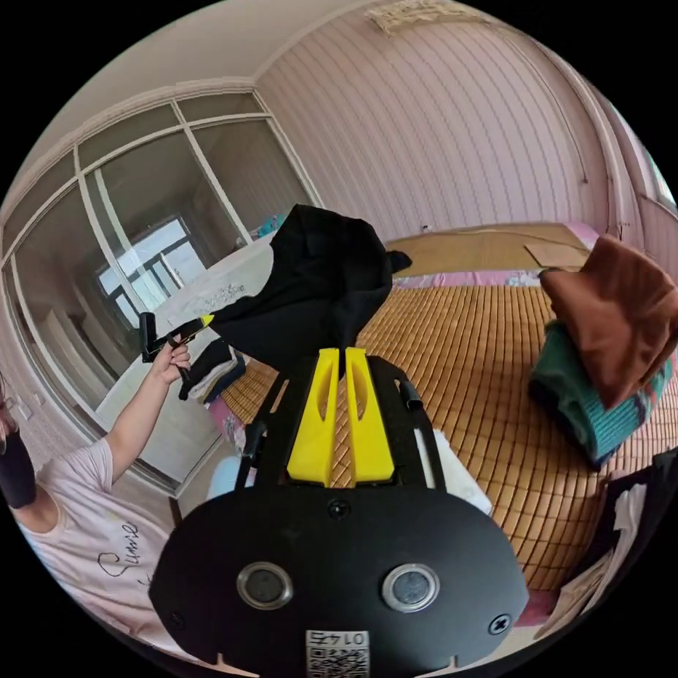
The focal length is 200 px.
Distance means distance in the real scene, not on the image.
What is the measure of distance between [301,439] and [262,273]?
1.96m

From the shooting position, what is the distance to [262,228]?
2083 millimetres

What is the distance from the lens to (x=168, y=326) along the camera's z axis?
127.0cm

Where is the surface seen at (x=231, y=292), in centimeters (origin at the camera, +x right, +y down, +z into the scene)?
(-92.2, -41.1, 160.8)

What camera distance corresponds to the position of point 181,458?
142.8 cm

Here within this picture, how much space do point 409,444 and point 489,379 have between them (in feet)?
1.96

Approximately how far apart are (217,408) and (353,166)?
8.107 ft

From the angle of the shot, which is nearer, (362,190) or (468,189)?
(468,189)

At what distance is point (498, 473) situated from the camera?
0.30 m

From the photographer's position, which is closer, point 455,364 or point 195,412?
point 455,364

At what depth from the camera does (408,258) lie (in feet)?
4.64

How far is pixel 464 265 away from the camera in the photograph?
3.464 feet

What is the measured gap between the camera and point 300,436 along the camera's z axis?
0.222ft

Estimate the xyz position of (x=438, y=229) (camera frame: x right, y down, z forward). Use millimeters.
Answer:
(991, -1100, 1761)

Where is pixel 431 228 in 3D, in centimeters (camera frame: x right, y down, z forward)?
(93.8, -112.0, 179.9)

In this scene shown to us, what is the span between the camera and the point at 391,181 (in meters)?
1.66

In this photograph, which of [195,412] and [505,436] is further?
[195,412]

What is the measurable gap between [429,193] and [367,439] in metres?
2.20

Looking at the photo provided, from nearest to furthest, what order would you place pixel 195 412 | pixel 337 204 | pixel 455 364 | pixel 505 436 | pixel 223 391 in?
pixel 505 436 → pixel 455 364 → pixel 223 391 → pixel 195 412 → pixel 337 204

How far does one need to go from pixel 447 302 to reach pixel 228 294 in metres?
1.62

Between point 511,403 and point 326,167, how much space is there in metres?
2.63

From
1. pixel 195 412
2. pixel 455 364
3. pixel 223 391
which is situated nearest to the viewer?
pixel 455 364

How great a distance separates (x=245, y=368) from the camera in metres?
1.20
